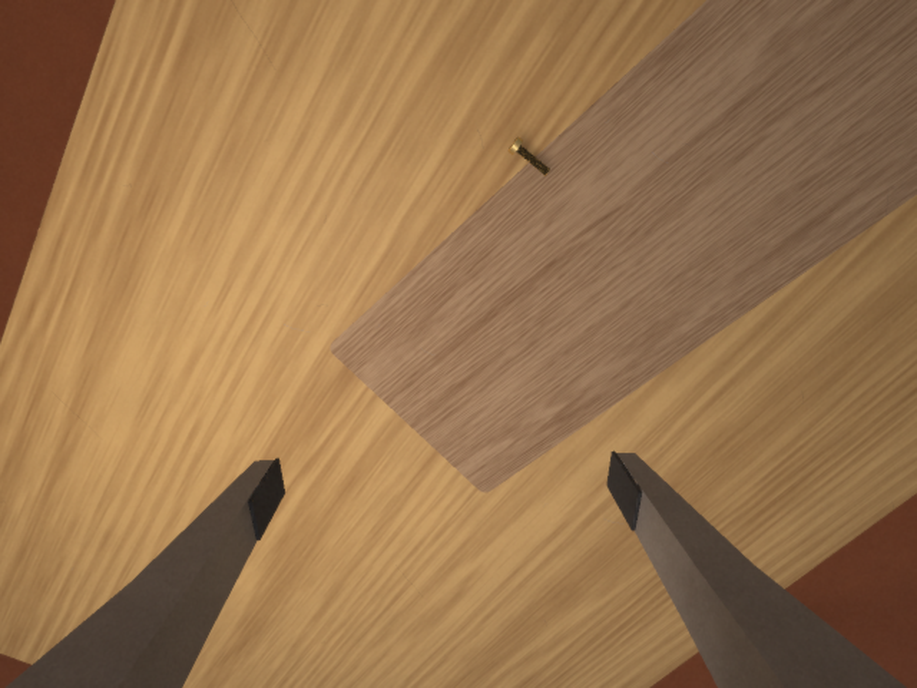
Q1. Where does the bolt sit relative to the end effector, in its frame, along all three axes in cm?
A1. 5.7 to the right, 9.5 up and 20.9 forward

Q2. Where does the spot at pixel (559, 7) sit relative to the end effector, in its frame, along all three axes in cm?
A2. 7.3 to the right, 18.1 up and 21.6 forward

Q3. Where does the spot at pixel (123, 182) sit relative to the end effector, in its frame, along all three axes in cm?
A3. 22.7 to the left, 7.9 up and 22.6 forward

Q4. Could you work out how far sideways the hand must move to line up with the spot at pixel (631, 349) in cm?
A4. 15.2 to the right

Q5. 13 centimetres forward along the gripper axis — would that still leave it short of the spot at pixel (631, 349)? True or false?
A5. true

